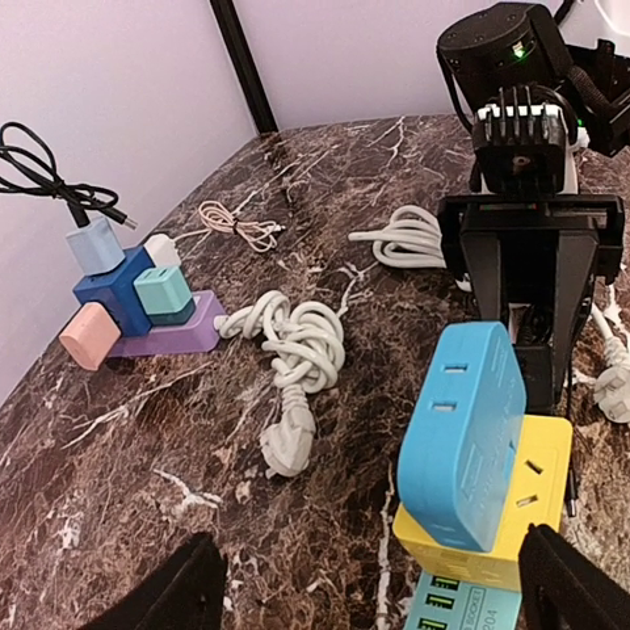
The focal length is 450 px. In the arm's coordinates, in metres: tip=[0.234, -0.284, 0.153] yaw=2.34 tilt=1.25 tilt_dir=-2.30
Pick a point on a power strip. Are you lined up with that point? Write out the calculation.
Power strip: at (445, 604)
Spot straight below the gripper: (429, 621)
Gap right in the image ≈ 0.008 m
Gap up in the image ≈ 0.007 m
Image right, in the arm's axes = (cos(yaw), sin(yaw)) = (cos(2.34), sin(2.34)) = (-0.696, 0.718)
Image up, in the arm's axes = (-sin(yaw), cos(yaw)) = (-0.718, -0.696)
Move = gap right × image right + gap up × image up = 0.008 × (-0.696, 0.718) + 0.007 × (-0.718, -0.696) = (-0.011, 0.001) m
Target = tip + move = (0.234, -0.284) + (-0.011, 0.001) = (0.223, -0.283) m
Length of the move = √((-0.011)² + 0.001²) = 0.011 m
Lined up (within 0.02 m)? 0.011 < 0.02, so yes
